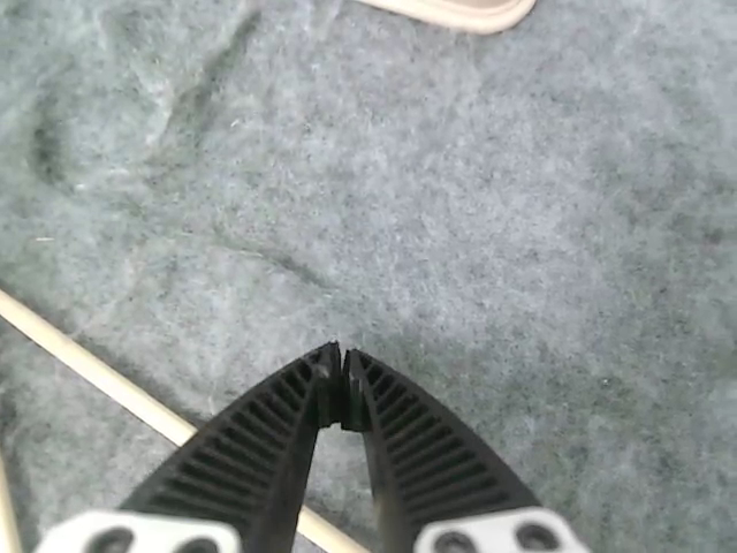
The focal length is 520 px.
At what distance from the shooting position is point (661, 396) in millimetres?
139

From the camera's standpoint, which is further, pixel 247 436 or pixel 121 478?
pixel 121 478

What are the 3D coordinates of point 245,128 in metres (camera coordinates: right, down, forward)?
(-0.040, -0.045, 0.156)

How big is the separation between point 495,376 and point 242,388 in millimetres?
69

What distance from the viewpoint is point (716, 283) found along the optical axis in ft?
0.476

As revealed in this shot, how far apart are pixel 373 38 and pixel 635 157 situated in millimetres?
86

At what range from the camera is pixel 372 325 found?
14.4 cm

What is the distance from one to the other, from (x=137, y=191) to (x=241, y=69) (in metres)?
0.048

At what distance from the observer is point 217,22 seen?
0.162m

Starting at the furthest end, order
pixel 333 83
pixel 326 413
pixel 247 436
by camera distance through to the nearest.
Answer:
1. pixel 333 83
2. pixel 326 413
3. pixel 247 436

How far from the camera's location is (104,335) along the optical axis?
0.474 feet

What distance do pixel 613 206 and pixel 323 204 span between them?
0.276 feet

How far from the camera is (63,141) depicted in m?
0.154

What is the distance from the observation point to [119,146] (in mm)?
154

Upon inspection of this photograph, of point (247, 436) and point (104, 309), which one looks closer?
point (247, 436)

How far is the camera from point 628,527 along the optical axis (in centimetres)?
13.2

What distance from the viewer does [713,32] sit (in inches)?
6.28

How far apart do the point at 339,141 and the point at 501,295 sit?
0.066 m

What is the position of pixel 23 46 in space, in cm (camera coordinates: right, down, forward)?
(-11.1, -7.2, 16.1)

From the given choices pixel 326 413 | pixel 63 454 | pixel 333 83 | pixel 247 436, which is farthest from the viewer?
pixel 333 83

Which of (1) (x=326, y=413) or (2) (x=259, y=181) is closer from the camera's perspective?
(1) (x=326, y=413)

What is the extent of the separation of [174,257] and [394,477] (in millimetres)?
94

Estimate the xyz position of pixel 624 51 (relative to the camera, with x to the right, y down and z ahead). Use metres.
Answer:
(0.075, -0.069, 0.159)
